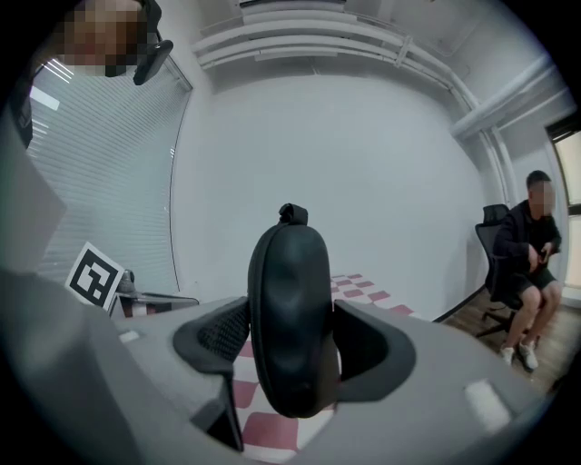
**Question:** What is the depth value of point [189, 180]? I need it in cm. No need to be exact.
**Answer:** Roughly 73 centimetres from the viewpoint.

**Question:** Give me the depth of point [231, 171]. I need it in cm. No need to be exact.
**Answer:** It's roughly 89 centimetres from the lens.

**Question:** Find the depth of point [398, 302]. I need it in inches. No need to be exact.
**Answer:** About 15 inches from the camera.

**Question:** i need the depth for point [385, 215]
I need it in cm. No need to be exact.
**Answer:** Roughly 83 centimetres.

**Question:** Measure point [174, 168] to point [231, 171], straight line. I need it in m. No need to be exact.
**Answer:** 0.38 metres

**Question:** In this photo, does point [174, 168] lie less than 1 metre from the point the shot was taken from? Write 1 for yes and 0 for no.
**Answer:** 1

